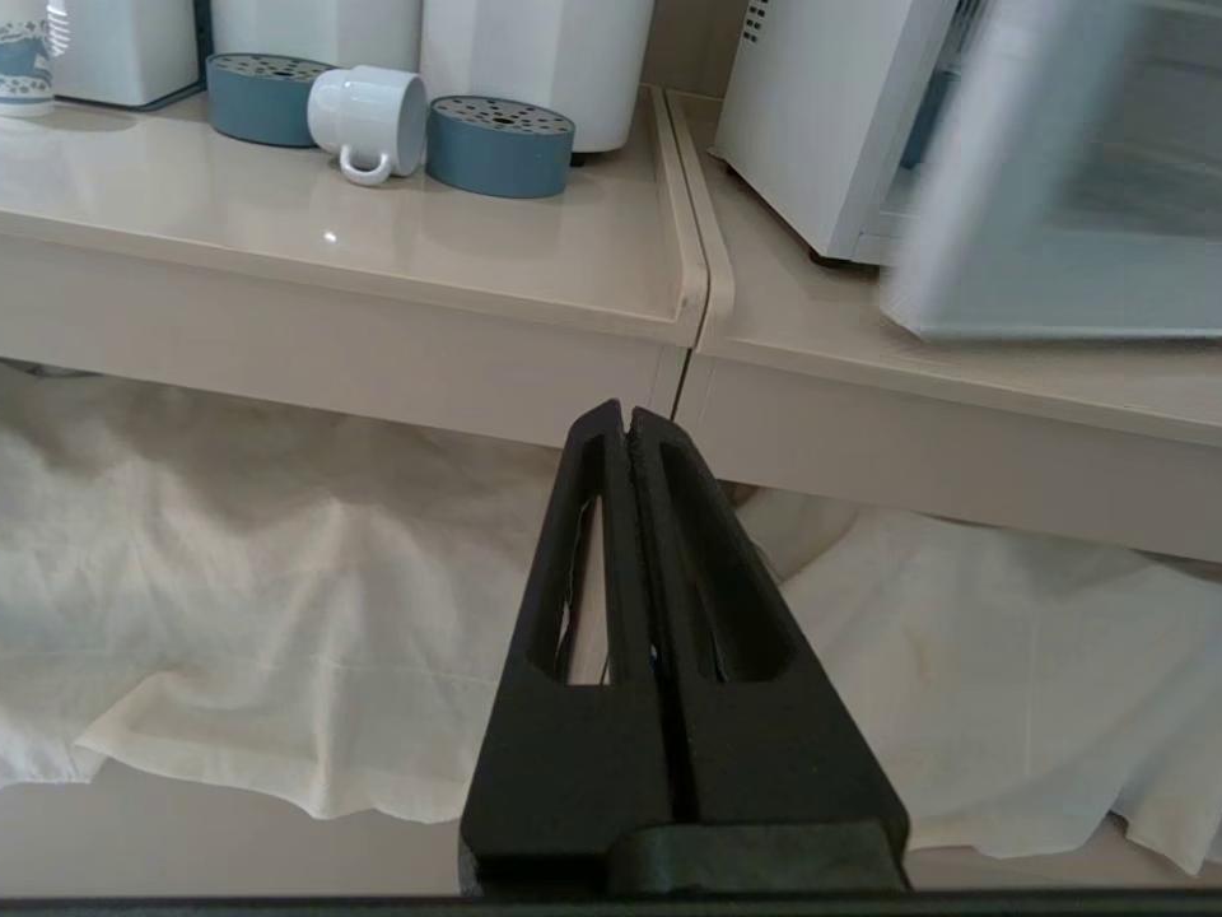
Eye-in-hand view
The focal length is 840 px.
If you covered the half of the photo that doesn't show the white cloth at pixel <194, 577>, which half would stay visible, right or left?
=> left
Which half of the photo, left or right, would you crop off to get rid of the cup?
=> left
